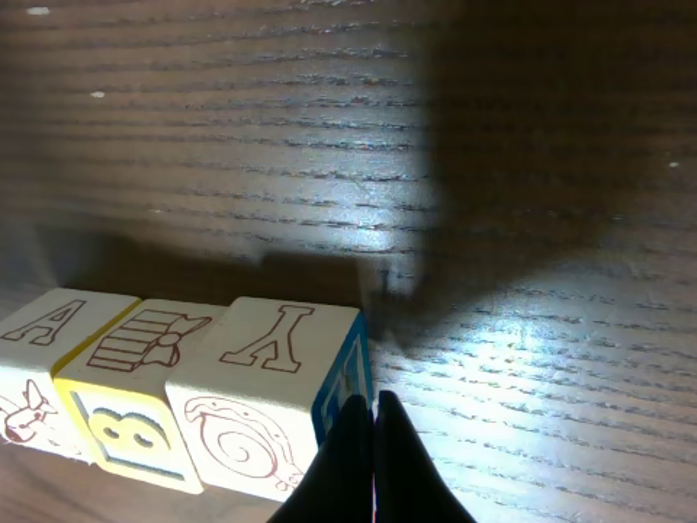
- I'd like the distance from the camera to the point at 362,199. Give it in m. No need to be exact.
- I'd say 0.09 m.
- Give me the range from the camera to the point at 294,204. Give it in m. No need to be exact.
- Close to 0.10 m.
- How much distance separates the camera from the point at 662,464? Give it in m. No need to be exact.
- Maybe 0.10 m.
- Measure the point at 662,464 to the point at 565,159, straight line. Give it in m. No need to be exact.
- 0.07 m or so.
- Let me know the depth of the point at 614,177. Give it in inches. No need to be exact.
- I'd say 3 in.
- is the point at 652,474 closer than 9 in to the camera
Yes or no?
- yes
